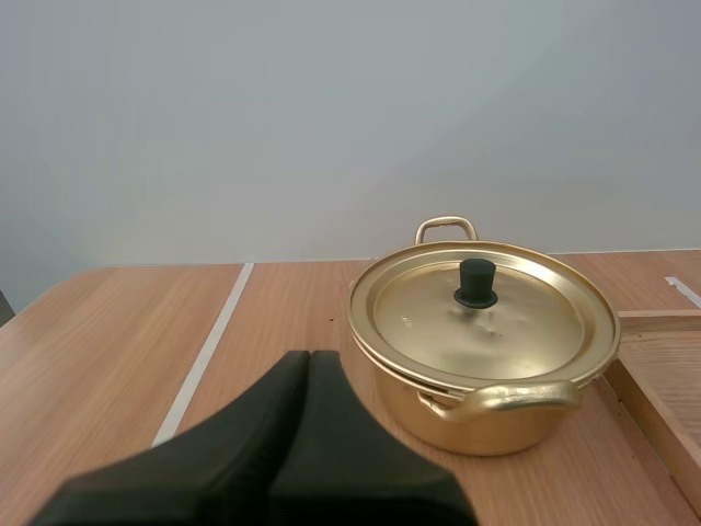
Q1. Kindly provide the distance between pixel (421, 343) and pixel (198, 269).
Options: 9 in | 6 in | 13 in
A1. 13 in

Q2. Kindly provide the distance between pixel (602, 68) and pixel (78, 430).
Options: 11 in | 3 in | 6 in | 21 in
A2. 21 in

Q3. Kindly provide the distance between pixel (7, 331) and pixel (572, 270).
Options: 20 in | 11 in
A3. 20 in

Q4. Estimate depth: pixel (602, 68).
Options: 10 in | 15 in
A4. 15 in

Q5. Which is farther away in this picture, pixel (198, 269) or pixel (421, 343)?
Options: pixel (421, 343) | pixel (198, 269)
A5. pixel (198, 269)

Q6. Tell me by how much pixel (244, 187) is farther from the camera than pixel (78, 430). Roughly is fine.
A6. 7 in.

Q7. How far does the camera sit from pixel (7, 331)?
Options: 16 in | 8 in | 2 in | 4 in
A7. 16 in

